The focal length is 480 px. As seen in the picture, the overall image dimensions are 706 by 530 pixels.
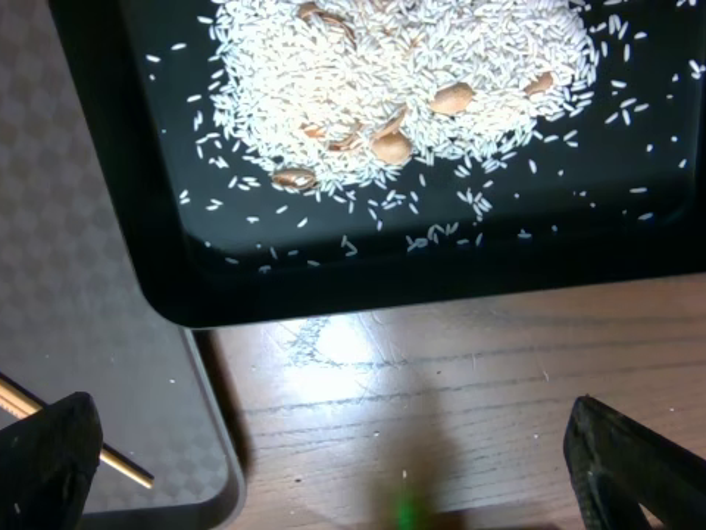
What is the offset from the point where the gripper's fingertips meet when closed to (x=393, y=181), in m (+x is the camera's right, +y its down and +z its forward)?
(0.025, -0.074, 0.136)

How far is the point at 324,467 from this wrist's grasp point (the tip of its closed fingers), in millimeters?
229

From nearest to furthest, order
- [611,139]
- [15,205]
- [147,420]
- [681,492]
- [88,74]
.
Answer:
[681,492] < [88,74] < [611,139] < [15,205] < [147,420]

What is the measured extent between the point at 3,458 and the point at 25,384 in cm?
27.7

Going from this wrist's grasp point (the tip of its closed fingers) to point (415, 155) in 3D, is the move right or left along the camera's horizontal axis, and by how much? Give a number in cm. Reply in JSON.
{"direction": "right", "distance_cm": 3.5}

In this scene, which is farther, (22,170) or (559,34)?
(22,170)

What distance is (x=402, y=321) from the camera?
0.263 m

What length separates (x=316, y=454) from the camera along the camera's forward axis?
11.77 inches

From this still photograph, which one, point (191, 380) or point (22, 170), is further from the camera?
point (191, 380)

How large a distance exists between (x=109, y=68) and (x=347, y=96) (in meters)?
0.106

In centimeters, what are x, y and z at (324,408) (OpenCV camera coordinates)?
(-1.7, 8.6, 28.6)

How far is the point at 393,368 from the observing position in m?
0.274

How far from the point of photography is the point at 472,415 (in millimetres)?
283

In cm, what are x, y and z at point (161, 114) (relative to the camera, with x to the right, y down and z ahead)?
(-9.3, -7.3, 22.5)

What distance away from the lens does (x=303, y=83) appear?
0.215 metres

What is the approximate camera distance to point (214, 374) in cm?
28.1

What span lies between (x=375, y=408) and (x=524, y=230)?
0.434 feet

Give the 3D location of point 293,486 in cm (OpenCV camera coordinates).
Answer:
(-3.9, 14.5, 31.0)

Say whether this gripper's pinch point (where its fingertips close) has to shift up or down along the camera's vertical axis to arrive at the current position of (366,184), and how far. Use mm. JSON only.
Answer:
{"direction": "up", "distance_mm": 73}

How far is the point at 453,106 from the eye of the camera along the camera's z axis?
0.216m

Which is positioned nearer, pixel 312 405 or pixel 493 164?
pixel 493 164

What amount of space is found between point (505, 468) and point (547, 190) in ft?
0.567

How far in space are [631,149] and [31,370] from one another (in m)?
0.351

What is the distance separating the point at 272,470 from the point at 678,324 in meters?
0.248

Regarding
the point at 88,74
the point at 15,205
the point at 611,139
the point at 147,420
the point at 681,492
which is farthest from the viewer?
the point at 147,420

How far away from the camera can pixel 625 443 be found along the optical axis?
0.081 metres

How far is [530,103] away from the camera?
8.47 inches
